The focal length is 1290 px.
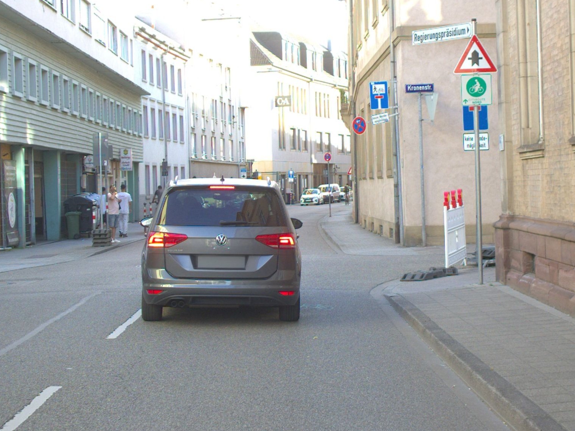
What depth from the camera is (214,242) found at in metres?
13.6

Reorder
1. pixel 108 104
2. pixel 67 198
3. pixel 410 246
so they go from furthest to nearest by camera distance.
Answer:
1. pixel 108 104
2. pixel 67 198
3. pixel 410 246

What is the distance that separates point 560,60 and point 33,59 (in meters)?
24.6

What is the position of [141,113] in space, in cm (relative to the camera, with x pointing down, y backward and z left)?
(-478, -6090, 690)

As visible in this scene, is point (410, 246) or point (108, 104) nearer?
point (410, 246)

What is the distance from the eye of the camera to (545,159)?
50.5 ft

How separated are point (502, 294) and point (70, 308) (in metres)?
5.47

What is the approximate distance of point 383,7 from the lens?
3763 cm

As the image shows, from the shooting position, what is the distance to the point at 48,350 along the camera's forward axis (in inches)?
477

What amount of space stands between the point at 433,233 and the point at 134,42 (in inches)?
1401

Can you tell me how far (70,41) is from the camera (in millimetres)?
40783

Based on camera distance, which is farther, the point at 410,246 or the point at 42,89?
the point at 42,89

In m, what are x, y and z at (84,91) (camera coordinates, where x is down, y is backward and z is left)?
(-4.33, -45.17, 7.10)

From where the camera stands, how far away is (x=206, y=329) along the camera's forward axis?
13953 mm

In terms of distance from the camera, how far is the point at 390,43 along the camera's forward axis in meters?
35.3

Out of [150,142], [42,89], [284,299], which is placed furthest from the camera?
[150,142]

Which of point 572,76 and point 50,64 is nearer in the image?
point 572,76

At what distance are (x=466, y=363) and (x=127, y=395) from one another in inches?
116

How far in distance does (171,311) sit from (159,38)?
56.1 meters

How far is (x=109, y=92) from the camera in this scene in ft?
167

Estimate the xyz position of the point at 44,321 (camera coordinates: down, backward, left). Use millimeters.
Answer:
(1202, -14748, 2777)

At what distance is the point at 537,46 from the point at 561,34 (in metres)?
1.85

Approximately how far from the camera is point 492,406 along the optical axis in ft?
30.7
